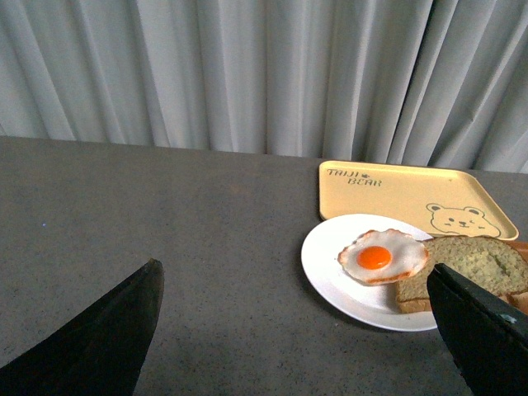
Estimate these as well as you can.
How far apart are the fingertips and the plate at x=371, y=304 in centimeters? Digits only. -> 32
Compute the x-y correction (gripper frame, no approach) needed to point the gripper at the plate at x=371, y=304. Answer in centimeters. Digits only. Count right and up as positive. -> (12, -23)
